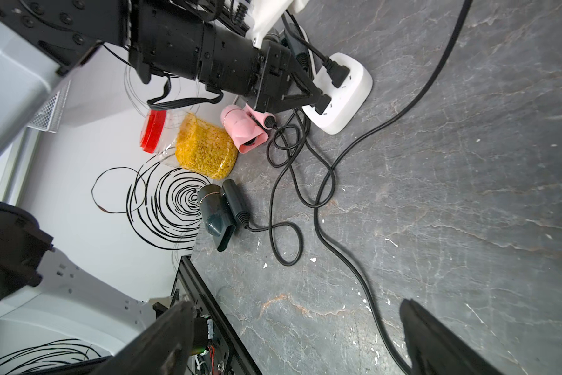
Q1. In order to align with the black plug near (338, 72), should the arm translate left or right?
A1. From what I can see, right.

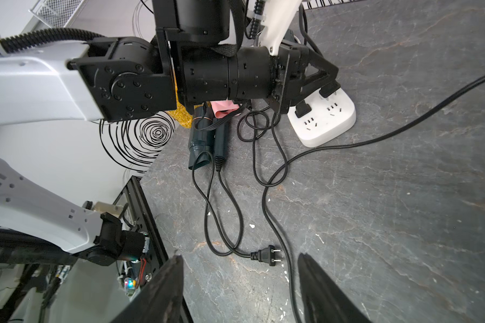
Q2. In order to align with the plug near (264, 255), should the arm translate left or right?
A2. From what I can see, right.

